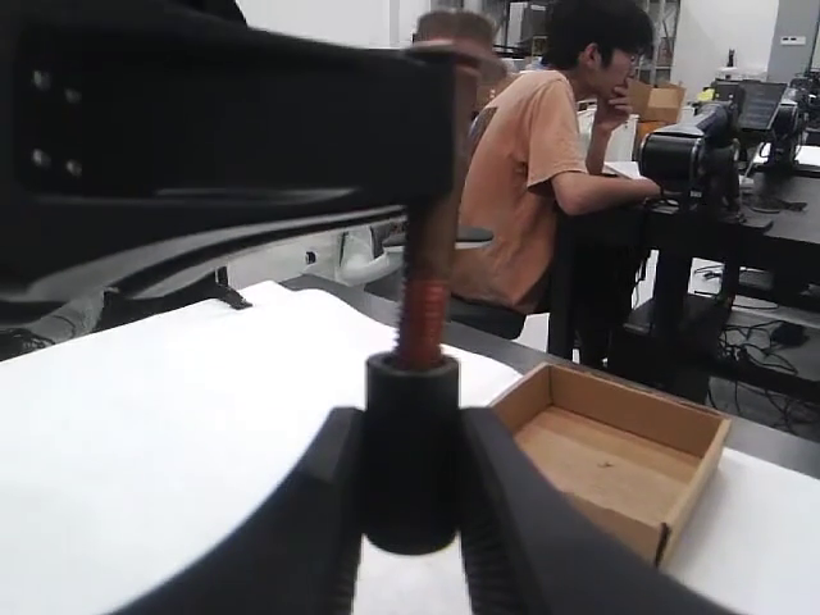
For a two-finger grasp, how wide is the sleeve, in centimeters? No need to be exact.
Answer:
12 cm
